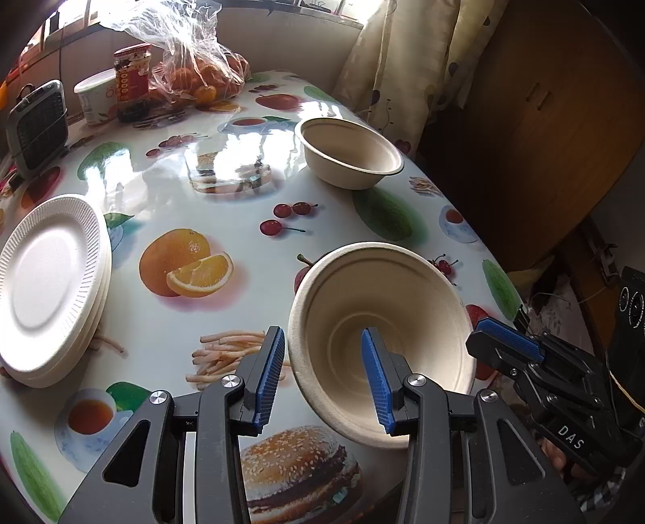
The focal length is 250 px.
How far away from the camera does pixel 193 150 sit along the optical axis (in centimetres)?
25.2

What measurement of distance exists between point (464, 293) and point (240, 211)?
9.96 inches

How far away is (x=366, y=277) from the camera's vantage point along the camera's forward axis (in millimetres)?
169

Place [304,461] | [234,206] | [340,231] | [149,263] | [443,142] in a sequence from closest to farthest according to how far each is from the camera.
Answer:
[304,461] < [149,263] < [234,206] < [340,231] < [443,142]

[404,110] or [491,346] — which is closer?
[491,346]

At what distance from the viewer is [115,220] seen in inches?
6.89

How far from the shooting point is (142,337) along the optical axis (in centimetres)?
13.9

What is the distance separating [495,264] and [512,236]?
0.666 m

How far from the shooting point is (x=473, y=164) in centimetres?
77.6

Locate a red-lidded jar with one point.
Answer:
(131, 81)

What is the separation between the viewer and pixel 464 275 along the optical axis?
0.260 m

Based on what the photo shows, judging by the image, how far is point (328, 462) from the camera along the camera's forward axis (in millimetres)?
131

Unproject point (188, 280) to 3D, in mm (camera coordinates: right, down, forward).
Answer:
(-102, 8, 172)

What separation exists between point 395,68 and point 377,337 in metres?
0.611

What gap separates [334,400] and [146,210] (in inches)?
9.07

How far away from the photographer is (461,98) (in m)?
0.680

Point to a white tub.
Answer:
[97,97]

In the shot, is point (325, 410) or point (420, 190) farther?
point (420, 190)

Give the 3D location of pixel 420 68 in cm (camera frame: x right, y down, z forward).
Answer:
(23.3, -47.4, 40.2)
